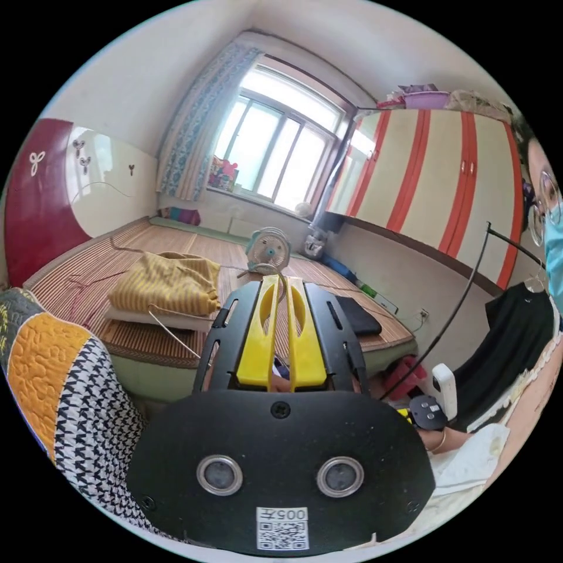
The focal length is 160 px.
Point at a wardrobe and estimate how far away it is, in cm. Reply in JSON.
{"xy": [411, 167], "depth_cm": 80.9}
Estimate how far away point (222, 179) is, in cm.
152.7
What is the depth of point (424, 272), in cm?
113.0
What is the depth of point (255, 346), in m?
0.07
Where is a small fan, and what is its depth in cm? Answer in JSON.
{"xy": [268, 245], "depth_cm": 98.4}
